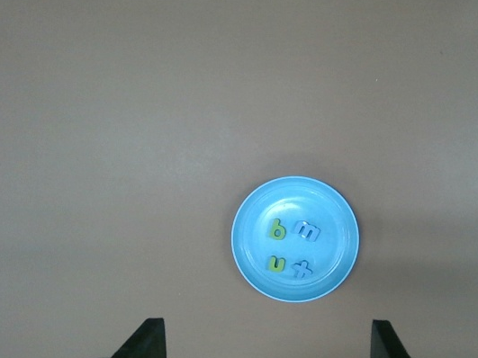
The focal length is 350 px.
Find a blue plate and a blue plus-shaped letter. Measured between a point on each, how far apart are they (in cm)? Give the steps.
Blue plate: pixel (293, 231), depth ≈ 56.6 cm
Blue plus-shaped letter: pixel (303, 271), depth ≈ 56.7 cm
Gap across the image ≈ 6.6 cm
Depth gap = 56.7 − 56.6 = 0.1 cm
Distance = √(gap across the image² + depth gap²) = √(6.6² + 0.1²) = 6.6 cm
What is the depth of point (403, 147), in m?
0.559
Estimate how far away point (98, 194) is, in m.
0.577
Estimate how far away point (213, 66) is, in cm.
55.9
